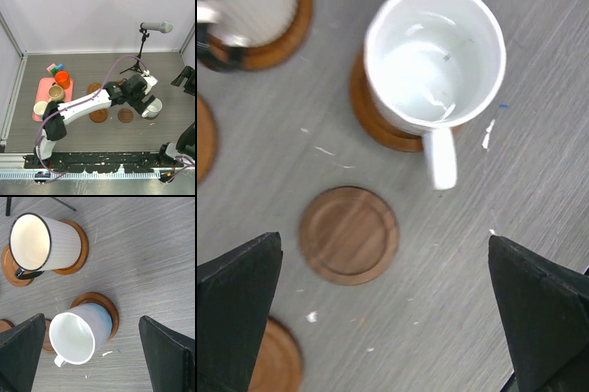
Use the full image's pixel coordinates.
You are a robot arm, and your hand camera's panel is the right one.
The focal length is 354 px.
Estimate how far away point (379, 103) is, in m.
0.24
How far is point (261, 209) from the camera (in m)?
0.32
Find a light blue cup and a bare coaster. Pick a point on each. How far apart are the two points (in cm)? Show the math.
Light blue cup: at (433, 65), depth ≈ 29.7 cm
Bare coaster: at (347, 235), depth ≈ 31.7 cm
Difference in the image plane ≈ 16.4 cm
Depth difference = 31.7 - 29.7 = 2.0 cm
Distance = √(difference in the image plane² + depth difference²) = √(16.4² + 2.0²) = 16.5 cm
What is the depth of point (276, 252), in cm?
14.5
